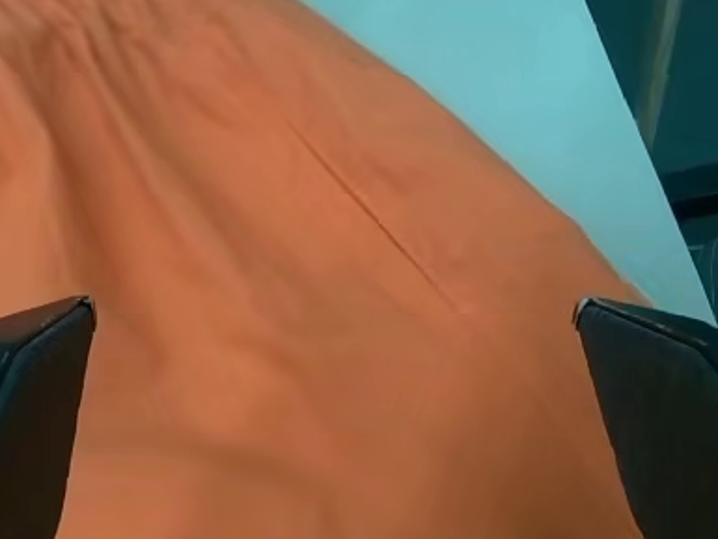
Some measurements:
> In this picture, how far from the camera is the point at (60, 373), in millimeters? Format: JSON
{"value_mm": 82}
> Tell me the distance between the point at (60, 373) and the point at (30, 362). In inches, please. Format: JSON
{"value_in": 0.3}
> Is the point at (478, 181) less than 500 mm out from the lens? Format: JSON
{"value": true}
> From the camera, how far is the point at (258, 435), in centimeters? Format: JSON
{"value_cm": 17.3}
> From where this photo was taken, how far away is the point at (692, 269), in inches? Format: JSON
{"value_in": 7.7}
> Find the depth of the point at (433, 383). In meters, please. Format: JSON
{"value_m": 0.177}
